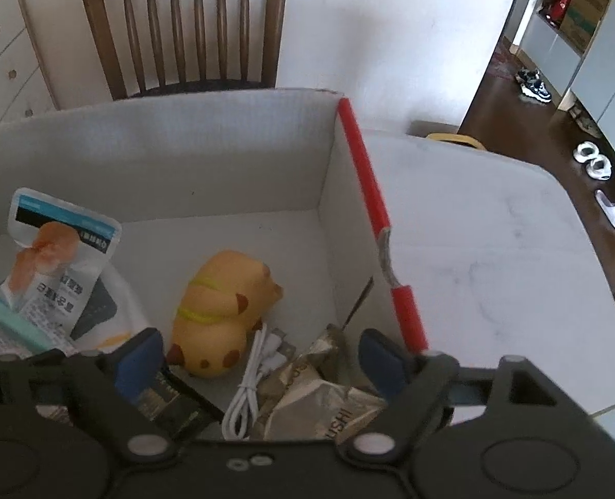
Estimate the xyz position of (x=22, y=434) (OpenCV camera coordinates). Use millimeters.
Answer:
(-47, 32, 46)

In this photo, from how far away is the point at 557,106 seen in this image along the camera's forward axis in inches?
77.17

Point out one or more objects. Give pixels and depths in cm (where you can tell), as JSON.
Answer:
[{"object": "white cable", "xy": [250, 375]}, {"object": "white box", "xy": [137, 161], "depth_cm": 22.1}, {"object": "crumpled gold wrapper", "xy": [322, 387], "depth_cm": 17.6}, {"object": "pale tabletop", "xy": [493, 228], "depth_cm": 31.9}, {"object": "snack packet", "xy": [60, 253], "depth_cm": 18.6}, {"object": "yellow plush toy", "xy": [225, 310], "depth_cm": 19.8}]

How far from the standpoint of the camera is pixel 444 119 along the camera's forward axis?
115.4cm

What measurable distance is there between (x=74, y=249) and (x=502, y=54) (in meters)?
2.878

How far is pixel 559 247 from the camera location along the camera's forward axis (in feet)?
1.053

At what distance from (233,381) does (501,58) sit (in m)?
2.774

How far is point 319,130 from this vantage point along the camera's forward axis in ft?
0.743

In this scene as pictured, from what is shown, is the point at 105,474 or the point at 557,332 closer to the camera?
the point at 105,474

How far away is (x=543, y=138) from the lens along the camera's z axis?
175.6 centimetres

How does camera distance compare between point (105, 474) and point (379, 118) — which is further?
point (379, 118)

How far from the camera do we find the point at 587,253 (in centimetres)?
32.5

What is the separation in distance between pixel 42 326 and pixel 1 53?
898 millimetres

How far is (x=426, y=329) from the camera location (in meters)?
0.260

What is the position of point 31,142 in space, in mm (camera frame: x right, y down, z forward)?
(-168, -67, 185)

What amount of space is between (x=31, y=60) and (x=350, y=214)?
3.457 ft

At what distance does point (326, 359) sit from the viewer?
21.4 centimetres

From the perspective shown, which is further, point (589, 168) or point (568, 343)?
point (589, 168)
